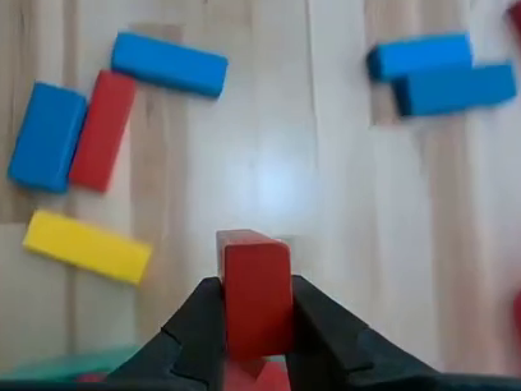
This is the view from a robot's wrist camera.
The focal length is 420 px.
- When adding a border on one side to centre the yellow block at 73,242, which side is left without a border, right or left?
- right
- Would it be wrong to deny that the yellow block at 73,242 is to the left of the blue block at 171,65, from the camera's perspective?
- yes
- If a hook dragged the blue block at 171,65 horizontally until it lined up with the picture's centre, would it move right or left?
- right
